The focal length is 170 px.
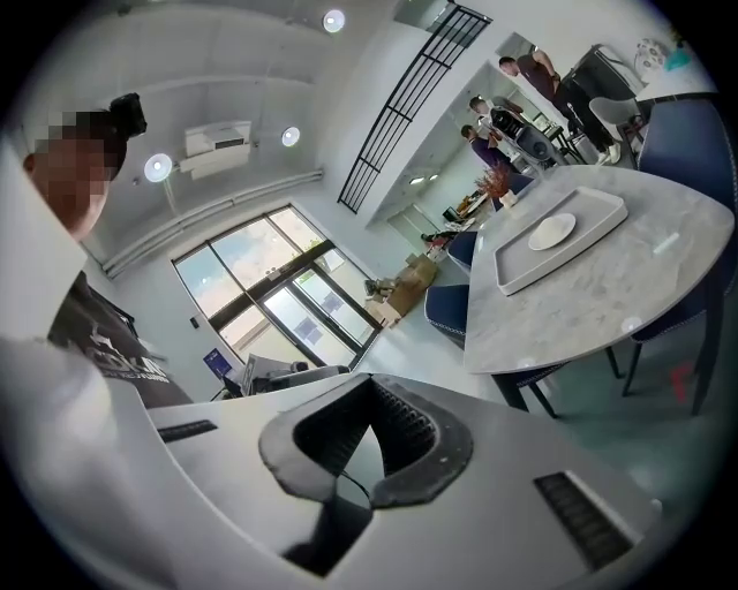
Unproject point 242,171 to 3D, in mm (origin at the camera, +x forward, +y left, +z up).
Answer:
(3406, 3366, 3105)

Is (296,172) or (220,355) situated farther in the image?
(296,172)

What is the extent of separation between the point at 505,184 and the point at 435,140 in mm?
4256

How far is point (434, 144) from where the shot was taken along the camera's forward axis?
359.0cm

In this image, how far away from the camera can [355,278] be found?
4837 mm

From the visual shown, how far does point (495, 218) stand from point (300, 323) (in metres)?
3.873

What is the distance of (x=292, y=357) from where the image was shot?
329.6 cm

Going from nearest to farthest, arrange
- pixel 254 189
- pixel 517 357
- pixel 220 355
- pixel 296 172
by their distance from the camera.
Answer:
pixel 517 357 < pixel 220 355 < pixel 254 189 < pixel 296 172

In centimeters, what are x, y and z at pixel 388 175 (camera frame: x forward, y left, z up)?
(415.2, -43.4, 304.3)

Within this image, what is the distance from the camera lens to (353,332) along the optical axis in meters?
4.141

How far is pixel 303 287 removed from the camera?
4.101m

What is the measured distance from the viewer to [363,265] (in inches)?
189.12

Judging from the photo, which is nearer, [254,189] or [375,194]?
[254,189]

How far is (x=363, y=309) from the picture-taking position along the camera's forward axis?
173.46 inches

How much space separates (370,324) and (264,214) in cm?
427.1

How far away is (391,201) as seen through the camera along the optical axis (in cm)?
526.1

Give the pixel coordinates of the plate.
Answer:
[551, 233]

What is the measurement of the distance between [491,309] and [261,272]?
446.0cm
